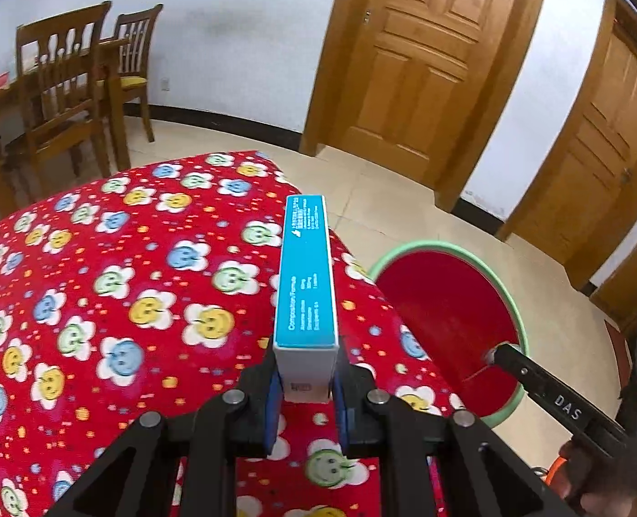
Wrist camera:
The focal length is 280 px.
How far is the spot at (342, 499) from where the picture was taken? A rough figure will do.
Answer:
12 cm
How far is the blue box at pixel (307, 281) from where the picture was taken? A rough figure will do.
Answer:
9 cm
How far is the spot at (120, 354) from where the picture was taken? A rough figure will do.
Answer:
15 cm
